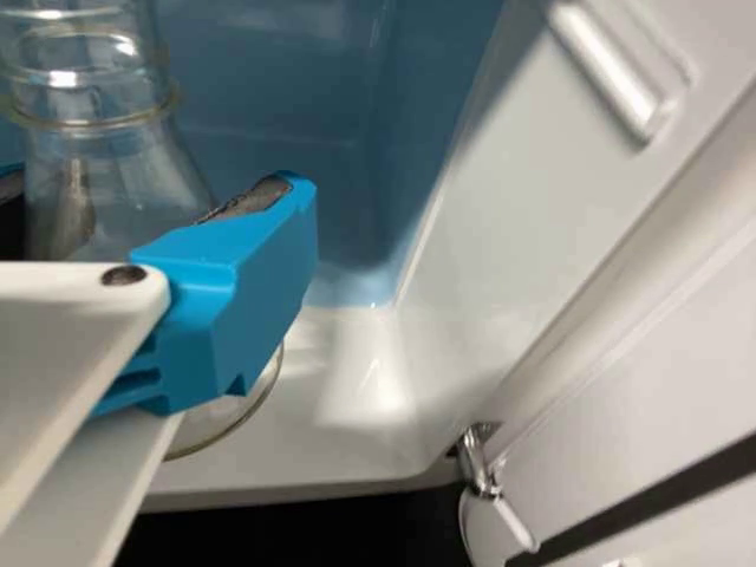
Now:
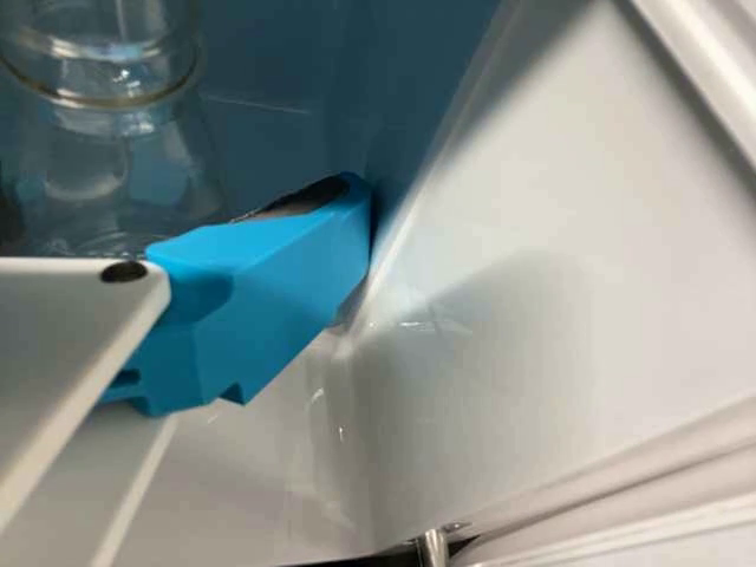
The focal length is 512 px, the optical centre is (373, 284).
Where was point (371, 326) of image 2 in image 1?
[409, 298]
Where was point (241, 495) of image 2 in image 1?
[315, 432]
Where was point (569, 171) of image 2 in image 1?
[532, 140]
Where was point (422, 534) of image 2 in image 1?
[460, 438]
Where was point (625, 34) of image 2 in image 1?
[553, 52]
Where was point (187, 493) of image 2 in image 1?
[273, 430]
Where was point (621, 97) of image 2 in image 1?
[555, 89]
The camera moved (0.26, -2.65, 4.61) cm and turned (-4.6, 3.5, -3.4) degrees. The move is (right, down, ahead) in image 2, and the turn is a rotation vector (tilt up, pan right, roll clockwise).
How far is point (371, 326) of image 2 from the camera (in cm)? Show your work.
In image 1: (409, 298)
Lens distortion: small
Corrected for the turn = (409, 298) rotated by (4.6, -3.5, 3.4) degrees = (378, 258)
Disparity in y = 258 − 326 = -68 px
Pixels from centre = 258 − 284 = -26 px
Depth = (focal length × move down − pixels from centre × move ahead) ÷ disparity = (512 × (-2.65) − (-26) × 4.61) ÷ (-68) = (-1356.8 − (-119.86)) ÷ (-68) = -1236.94 ÷ (-68) = 18.2 cm
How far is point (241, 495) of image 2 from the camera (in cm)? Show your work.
In image 1: (315, 432)
Lens distortion: small
Corrected for the turn = (315, 432) rotated by (4.6, -3.5, 3.4) degrees = (277, 385)
Disparity in y = 385 − 495 = -110 px
Pixels from centre = 385 − 284 = 101 px
Depth = (focal length × move down − pixels from centre × move ahead) ÷ disparity = (512 × (-2.65) − 101 × 4.61) ÷ (-110) = (-1356.8 − 465.61) ÷ (-110) = -1822.41 ÷ (-110) = 16.6 cm
